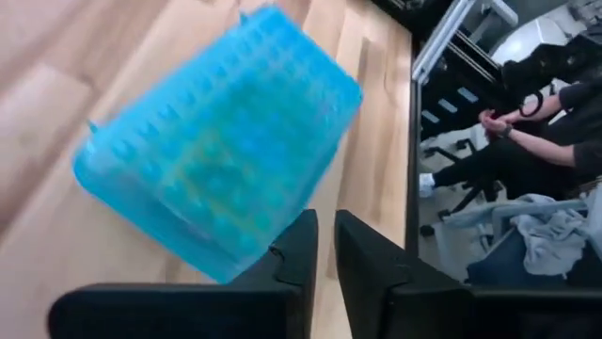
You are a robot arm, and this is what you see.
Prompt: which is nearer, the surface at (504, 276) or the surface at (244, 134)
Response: the surface at (244, 134)

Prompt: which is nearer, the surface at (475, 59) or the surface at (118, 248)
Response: the surface at (118, 248)

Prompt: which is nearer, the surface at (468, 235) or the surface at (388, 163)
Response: the surface at (388, 163)

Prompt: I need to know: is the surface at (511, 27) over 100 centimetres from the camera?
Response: yes

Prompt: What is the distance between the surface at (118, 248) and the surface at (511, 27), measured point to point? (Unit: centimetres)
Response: 195.3 centimetres

